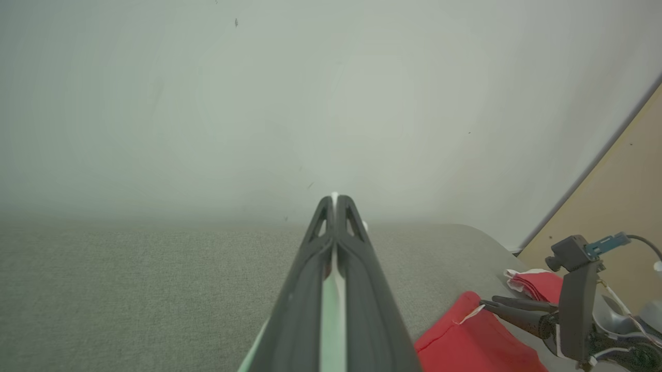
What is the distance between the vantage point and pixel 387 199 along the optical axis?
66.1 centimetres

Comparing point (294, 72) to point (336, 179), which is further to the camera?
point (336, 179)

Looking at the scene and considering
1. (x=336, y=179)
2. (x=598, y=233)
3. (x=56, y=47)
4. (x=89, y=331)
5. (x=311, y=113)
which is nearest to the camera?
(x=89, y=331)

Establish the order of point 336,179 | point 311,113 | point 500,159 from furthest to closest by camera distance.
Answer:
point 500,159
point 336,179
point 311,113

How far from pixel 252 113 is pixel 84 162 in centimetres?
25.6

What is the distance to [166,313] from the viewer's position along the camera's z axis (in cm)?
21.7

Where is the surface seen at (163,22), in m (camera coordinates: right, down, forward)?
(-0.216, -0.225, 0.311)

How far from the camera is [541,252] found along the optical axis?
1189mm

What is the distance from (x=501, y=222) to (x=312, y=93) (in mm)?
956

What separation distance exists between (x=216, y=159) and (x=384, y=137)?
34.2 cm

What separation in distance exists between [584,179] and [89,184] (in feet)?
5.454

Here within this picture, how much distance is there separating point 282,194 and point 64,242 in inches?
13.07

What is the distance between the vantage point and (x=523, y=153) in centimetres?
79.8

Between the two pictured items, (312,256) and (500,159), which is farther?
(500,159)

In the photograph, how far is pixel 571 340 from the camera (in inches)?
8.86

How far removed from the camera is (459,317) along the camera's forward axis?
33.3cm

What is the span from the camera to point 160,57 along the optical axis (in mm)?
329

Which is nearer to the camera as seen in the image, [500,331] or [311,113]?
[500,331]

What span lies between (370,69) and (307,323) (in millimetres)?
482

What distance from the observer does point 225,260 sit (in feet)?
0.976

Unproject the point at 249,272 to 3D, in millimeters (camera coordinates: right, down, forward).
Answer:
(-94, 87, 291)

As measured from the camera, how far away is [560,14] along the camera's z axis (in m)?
0.547

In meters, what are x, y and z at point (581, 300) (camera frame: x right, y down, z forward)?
(0.237, 0.098, 0.225)
